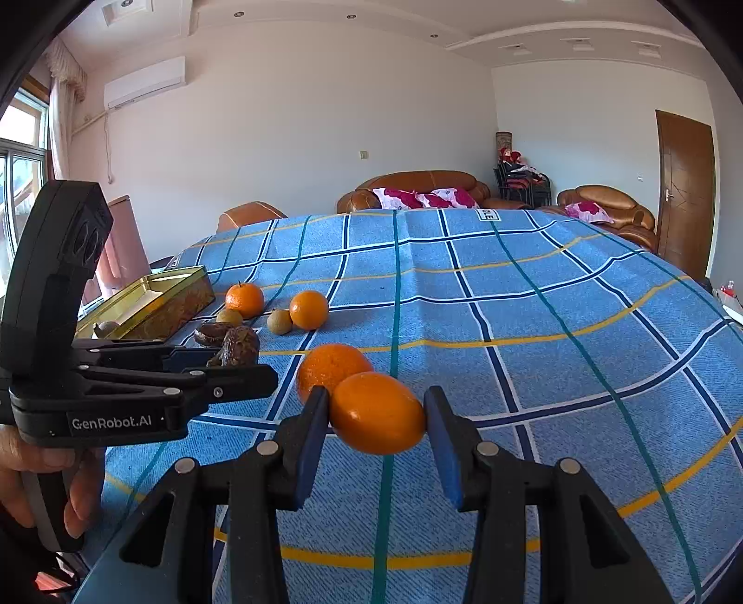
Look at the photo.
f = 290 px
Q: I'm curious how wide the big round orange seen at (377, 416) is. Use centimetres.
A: roughly 3.7 cm
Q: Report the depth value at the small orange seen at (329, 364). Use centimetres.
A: roughly 14.9 cm
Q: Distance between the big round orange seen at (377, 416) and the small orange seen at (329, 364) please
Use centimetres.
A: roughly 5.5 cm
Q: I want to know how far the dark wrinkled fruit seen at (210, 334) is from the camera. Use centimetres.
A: roughly 22.5 cm
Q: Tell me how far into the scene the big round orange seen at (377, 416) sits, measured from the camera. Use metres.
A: roughly 0.103 m
